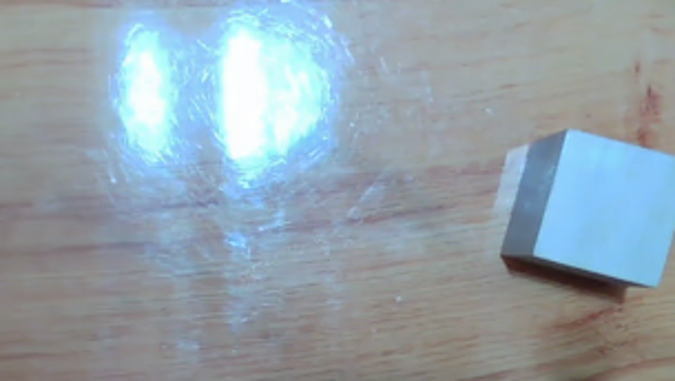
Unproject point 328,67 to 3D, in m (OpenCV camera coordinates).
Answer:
(-0.004, -0.052, 0.431)

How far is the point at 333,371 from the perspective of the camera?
0.423 m

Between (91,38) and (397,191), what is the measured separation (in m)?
0.145

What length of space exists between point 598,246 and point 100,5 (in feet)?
0.738

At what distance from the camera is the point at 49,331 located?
41.6 cm

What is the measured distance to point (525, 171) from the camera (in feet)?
1.408

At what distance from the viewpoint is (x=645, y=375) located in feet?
1.416

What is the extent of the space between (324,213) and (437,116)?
0.063 m

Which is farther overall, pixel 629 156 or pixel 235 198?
pixel 235 198

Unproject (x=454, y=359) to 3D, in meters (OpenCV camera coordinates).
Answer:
(0.050, 0.072, 0.427)

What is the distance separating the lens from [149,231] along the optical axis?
0.421m

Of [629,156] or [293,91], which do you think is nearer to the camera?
[629,156]

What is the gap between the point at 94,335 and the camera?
41.7 cm

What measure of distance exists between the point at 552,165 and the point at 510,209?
1.71 inches

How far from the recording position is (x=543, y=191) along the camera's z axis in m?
0.394

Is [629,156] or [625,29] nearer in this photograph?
[629,156]

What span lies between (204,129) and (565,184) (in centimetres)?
14.9

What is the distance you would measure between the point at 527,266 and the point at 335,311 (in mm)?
83

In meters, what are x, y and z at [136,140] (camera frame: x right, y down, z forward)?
(-0.086, -0.021, 0.423)

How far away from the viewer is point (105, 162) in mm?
422

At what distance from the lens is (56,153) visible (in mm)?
420
